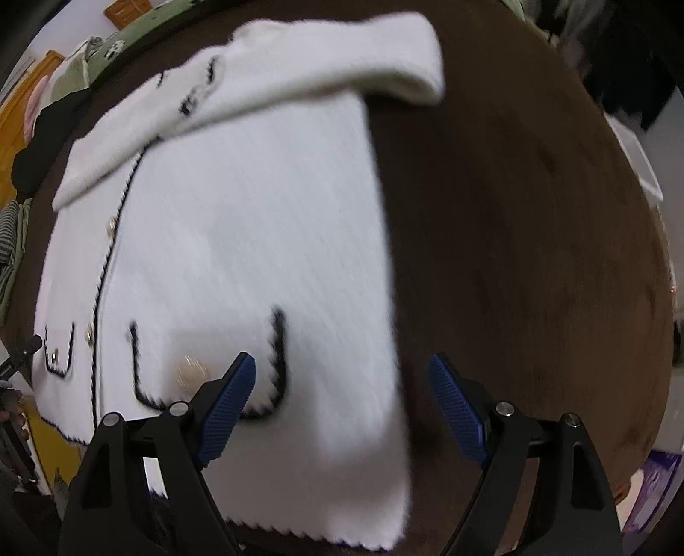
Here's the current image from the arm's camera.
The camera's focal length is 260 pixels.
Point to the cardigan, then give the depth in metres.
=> (256, 223), 0.153 m
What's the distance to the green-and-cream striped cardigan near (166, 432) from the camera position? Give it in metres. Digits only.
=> Not in view
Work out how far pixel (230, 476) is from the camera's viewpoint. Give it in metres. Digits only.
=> 0.114
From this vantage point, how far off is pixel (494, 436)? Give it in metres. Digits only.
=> 0.063
